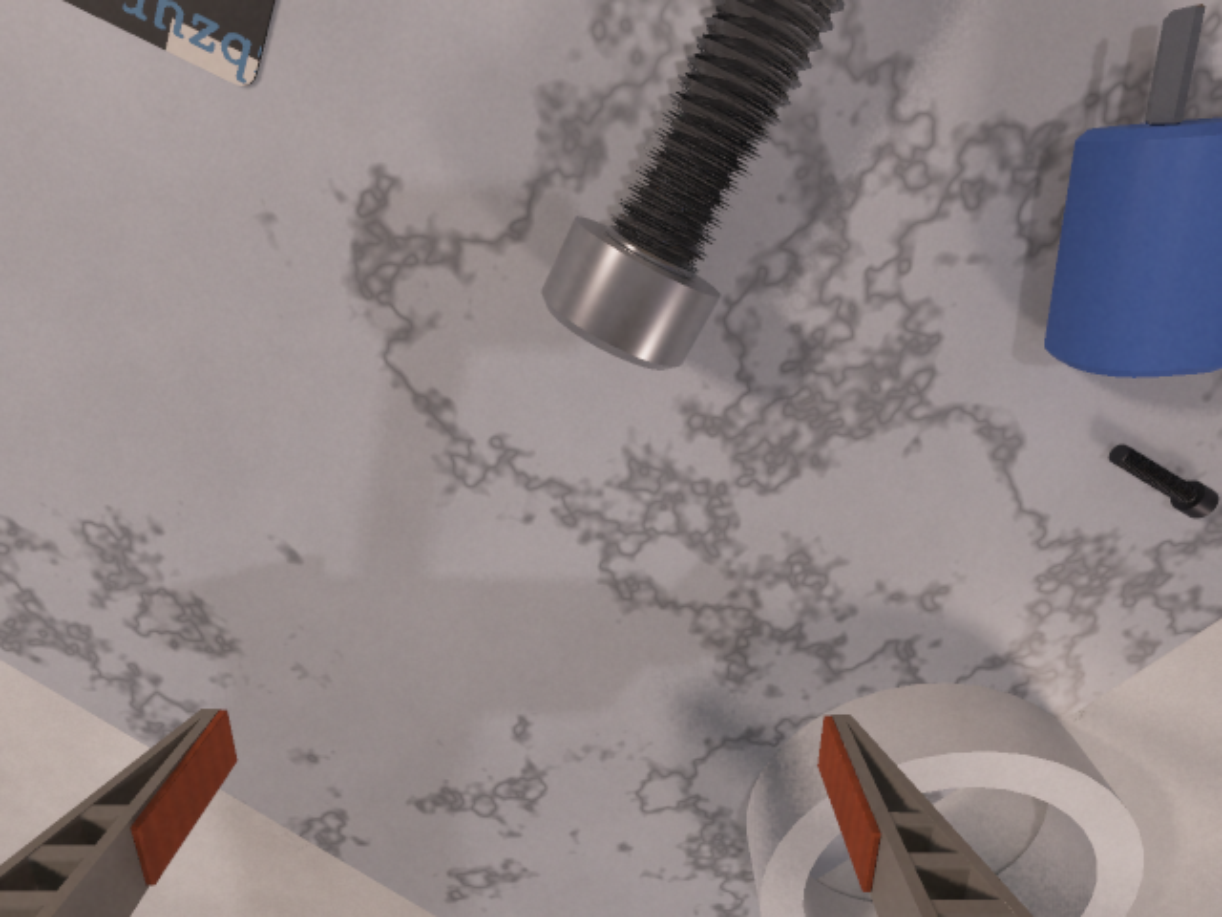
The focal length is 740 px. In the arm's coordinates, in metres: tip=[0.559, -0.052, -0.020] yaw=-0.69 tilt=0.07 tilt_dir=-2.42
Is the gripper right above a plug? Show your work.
Plug: pixel (1144, 234)
Where the gripper would land: (562, 512)
Offset right in the image ≈ 0.103 m
Offset up in the image ≈ 0.068 m
Image right, in the arm's axes = (cos(yaw), sin(yaw)) = (cos(-0.69), sin(-0.69)) = (0.771, -0.637)
Image up, in the arm's axes = (-sin(yaw), cos(yaw)) = (0.637, 0.771)
Move = offset right * image right + offset up * image up = 0.103 * (0.771, -0.637) + 0.068 * (0.637, 0.771) = (0.123, -0.013) m
Target = tip + move = (0.559, -0.052) + (0.123, -0.013) = (0.682, -0.065) m
Length of the move = sqrt(0.123^2 + (-0.013)^2) = 0.124 m
Lined up (within 0.02 m)? 0.124 >= 0.02, so no
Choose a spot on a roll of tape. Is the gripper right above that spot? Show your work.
Roll of tape: pixel (948, 755)
Where the gripper would land: (562, 512)
Offset right in the image ≈ 0.092 m
Offset up in the image ≈ -0.051 m
Image right, in the arm's axes = (cos(yaw), sin(yaw)) = (cos(-0.69), sin(-0.69)) = (0.771, -0.637)
Image up, in the arm's axes = (-sin(yaw), cos(yaw)) = (0.637, 0.771)
Move = offset right * image right + offset up * image up = 0.092 * (0.771, -0.637) + (-0.051) * (0.637, 0.771) = (0.038, -0.098) m
Target = tip + move = (0.559, -0.052) + (0.038, -0.098) = (0.597, -0.150) m
Length of the move = sqrt(0.038^2 + (-0.098)^2) = 0.105 m
Lined up (within 0.02 m)? 0.105 >= 0.02, so no
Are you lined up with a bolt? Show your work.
Bolt: pixel (705, 146)
Where the gripper would land: (562, 512)
Offset right in the image ≈ 0.027 m
Offset up in the image ≈ 0.082 m
Image right, in the arm's axes = (cos(yaw), sin(yaw)) = (cos(-0.69), sin(-0.69)) = (0.771, -0.637)
Image up, in the arm's axes = (-sin(yaw), cos(yaw)) = (0.637, 0.771)
Move = offset right * image right + offset up * image up = 0.027 * (0.771, -0.637) + 0.082 * (0.637, 0.771) = (0.073, 0.046) m
Target = tip + move = (0.559, -0.052) + (0.073, 0.046) = (0.632, -0.006) m
Length of the move = sqrt(0.073^2 + 0.046^2) = 0.086 m
Lined up (within 0.02 m)? 0.086 >= 0.02, so no
